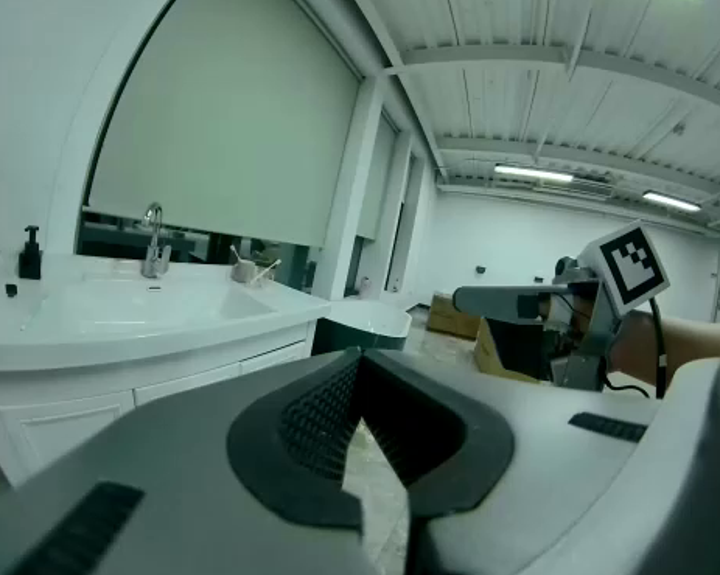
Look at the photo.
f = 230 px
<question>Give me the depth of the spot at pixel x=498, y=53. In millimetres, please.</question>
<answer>About 1167mm.</answer>
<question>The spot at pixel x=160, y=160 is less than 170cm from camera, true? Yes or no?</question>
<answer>Yes.</answer>
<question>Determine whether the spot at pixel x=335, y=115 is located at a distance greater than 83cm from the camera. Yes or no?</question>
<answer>Yes.</answer>
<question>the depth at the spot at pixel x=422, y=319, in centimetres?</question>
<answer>About 413.2cm.</answer>
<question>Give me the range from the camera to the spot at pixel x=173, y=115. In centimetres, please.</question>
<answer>About 67.4cm.</answer>
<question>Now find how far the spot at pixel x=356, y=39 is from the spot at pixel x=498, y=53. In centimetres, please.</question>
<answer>About 120.1cm.</answer>
